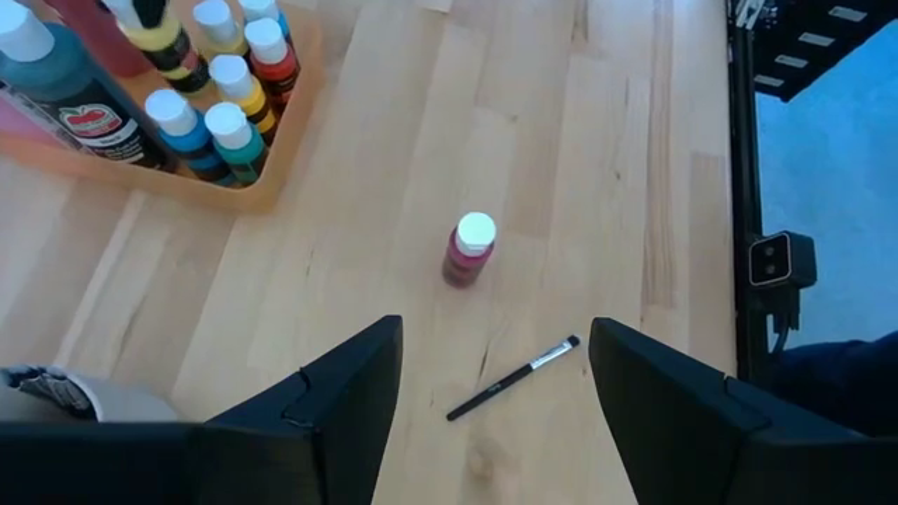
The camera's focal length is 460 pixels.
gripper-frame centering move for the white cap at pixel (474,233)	right 4 mm, then down 37 mm
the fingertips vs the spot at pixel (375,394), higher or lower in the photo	higher
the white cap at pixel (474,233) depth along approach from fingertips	207 mm
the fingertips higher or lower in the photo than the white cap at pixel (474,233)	lower
